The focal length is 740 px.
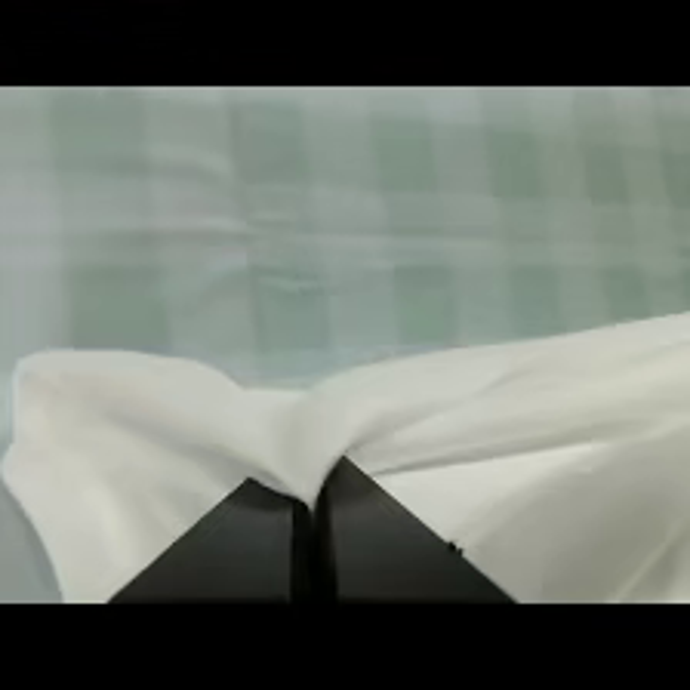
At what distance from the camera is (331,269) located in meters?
0.344

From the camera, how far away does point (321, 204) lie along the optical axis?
1.137 ft

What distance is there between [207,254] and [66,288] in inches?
2.40

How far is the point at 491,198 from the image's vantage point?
0.400 m

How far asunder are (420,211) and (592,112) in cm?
16.5

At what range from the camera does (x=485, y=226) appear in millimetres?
395

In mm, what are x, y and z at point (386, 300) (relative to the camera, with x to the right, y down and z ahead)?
(31, -27, 357)

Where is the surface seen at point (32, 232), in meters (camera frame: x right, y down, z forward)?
(-0.110, -0.047, 0.281)

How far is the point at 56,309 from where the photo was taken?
0.282 meters

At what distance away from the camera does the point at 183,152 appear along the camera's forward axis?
1.034 ft

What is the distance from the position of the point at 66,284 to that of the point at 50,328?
18 millimetres

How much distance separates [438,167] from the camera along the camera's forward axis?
38.5 cm

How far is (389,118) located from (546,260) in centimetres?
11.9

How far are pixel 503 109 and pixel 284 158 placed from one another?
15.3 cm

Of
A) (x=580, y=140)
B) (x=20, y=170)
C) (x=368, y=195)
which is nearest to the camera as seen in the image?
(x=20, y=170)

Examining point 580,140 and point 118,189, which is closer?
point 118,189

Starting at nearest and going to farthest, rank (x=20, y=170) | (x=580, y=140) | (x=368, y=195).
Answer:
1. (x=20, y=170)
2. (x=368, y=195)
3. (x=580, y=140)

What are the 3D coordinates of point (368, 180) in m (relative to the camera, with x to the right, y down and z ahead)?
(0.023, -0.086, 0.362)

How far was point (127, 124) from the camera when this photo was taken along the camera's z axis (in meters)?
0.305

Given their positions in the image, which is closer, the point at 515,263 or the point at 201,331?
the point at 201,331

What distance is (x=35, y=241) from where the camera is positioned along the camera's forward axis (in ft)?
0.922

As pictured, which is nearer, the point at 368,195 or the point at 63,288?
the point at 63,288

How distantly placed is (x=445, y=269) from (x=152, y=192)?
15.3 cm
